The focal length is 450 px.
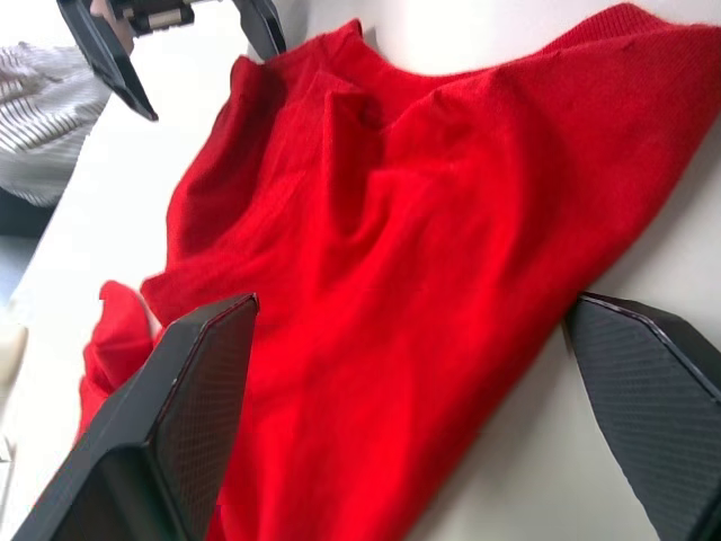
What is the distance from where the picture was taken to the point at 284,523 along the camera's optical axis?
4.32 inches

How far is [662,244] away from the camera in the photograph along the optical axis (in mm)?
88

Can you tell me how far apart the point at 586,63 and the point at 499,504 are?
100 mm

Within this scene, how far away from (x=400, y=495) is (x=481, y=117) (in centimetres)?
9.0

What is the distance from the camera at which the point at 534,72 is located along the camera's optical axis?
10.2 centimetres

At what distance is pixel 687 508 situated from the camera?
0.205 feet

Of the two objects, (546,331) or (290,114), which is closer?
(546,331)

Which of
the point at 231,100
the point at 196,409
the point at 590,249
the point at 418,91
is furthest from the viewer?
the point at 231,100

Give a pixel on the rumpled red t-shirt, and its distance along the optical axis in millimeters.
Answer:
[372, 259], 121 millimeters

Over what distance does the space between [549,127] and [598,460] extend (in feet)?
0.231

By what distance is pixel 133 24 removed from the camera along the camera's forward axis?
22.6 cm

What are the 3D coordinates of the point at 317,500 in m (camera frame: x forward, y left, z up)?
(0.108, 0.011, -0.057)

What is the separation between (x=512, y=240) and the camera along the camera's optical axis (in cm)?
9.7

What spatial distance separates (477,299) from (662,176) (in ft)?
0.148

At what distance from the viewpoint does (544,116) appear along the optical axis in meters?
0.099

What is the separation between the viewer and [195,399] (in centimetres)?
6.5

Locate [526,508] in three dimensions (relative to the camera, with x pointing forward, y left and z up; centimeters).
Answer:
(9.2, -3.5, -5.0)

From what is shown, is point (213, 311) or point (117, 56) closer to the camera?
point (213, 311)
